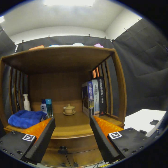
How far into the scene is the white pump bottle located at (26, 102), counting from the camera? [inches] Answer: I'd say 15.1 inches.
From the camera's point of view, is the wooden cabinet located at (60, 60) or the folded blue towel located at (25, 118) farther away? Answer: Farther: the wooden cabinet
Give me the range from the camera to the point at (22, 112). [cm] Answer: Depth: 28.4 centimeters.
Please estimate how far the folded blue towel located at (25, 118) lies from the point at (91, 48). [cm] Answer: Somewhere around 46.6 centimeters.
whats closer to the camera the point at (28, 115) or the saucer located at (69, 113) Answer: The point at (28, 115) is closer to the camera.
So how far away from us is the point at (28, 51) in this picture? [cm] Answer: It's about 22.4 centimeters away.
